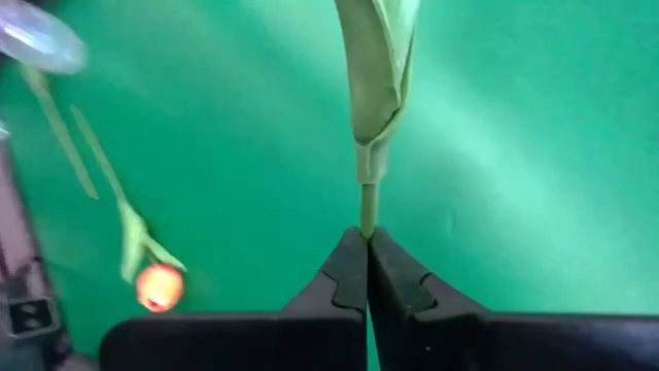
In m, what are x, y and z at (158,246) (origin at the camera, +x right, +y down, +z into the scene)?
(-0.187, 0.063, 0.351)

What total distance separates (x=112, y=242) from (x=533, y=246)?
0.43 meters

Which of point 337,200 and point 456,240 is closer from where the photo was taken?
point 456,240

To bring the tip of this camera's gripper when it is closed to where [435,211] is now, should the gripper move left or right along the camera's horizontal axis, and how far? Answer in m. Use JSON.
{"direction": "right", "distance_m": 0.070}

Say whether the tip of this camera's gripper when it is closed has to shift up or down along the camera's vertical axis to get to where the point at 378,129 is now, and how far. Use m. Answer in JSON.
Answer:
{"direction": "up", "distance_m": 0.035}

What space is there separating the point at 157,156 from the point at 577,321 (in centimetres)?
42.5

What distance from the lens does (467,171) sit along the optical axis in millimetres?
257

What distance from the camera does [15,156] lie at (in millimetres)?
497

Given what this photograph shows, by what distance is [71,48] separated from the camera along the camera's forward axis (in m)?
0.44

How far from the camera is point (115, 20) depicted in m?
0.46

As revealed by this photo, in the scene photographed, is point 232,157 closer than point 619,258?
No

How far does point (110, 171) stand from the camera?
1.349ft

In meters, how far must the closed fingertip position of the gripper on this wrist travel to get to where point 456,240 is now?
0.17

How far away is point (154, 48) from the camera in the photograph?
0.42m

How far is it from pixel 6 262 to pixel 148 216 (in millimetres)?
218

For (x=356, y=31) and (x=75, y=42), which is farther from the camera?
(x=75, y=42)

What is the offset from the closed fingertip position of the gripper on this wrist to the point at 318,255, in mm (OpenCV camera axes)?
(-23, 41, 182)

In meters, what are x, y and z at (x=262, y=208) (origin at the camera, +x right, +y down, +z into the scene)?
(-0.069, 0.021, 0.321)

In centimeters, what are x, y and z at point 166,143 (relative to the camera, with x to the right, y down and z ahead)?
(-19.5, -5.1, 38.4)

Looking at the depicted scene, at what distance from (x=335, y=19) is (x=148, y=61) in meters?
0.26

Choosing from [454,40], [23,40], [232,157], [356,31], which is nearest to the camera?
[356,31]

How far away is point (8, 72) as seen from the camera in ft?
1.79

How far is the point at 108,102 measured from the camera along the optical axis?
43.7 cm

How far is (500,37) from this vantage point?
26.5 cm

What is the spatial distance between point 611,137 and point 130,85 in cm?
50.7

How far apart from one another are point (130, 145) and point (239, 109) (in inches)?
6.45

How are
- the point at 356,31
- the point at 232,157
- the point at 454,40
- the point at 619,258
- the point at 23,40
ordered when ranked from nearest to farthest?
the point at 356,31 < the point at 619,258 < the point at 454,40 < the point at 232,157 < the point at 23,40
